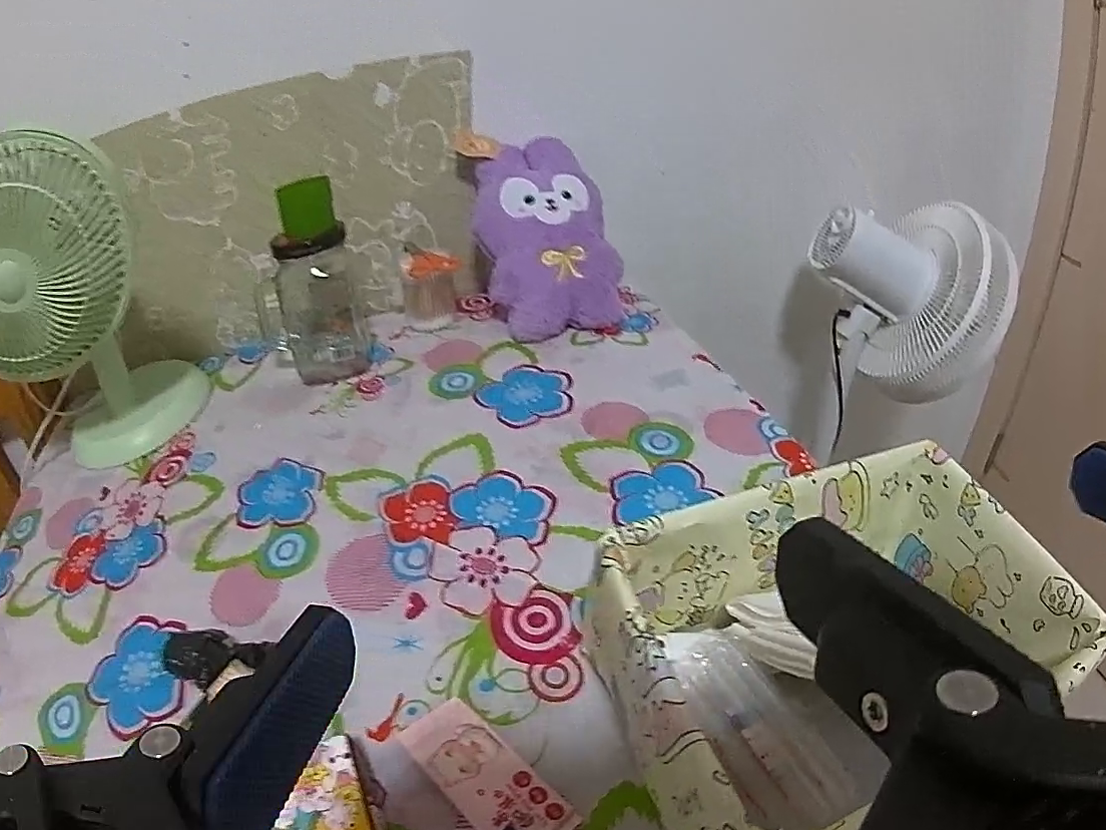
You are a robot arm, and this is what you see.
Prompt: To bring the green cap at (308, 198) to the middle of the view, should the viewport pan left or right?
Response: left

Prompt: A laser rangefinder at the camera fires one pulse that strikes both the pink packet at (519, 819) and the purple plush bunny. Does the reflection off the pink packet at (519, 819) come back later?
Response: no

Prompt: From the camera, which is not to the right of the other, the pink packet at (519, 819) or the green cap at (308, 198)?
Response: the green cap

Prompt: To drag a selection box from the center of the pink packet at (519, 819) to the center of the purple plush bunny in top-origin pixel coordinates, would the y displacement be negative or positive?
Response: negative

Prompt: Ranking the objects by how close they appear to the image's bottom edge, closest first, does the purple plush bunny rank above the pink packet at (519, 819)?
Response: no

Prompt: Suppose a sound pulse were emitted from the camera. Which would it hit sooner, the purple plush bunny or the pink packet at (519, 819)?
Response: the pink packet

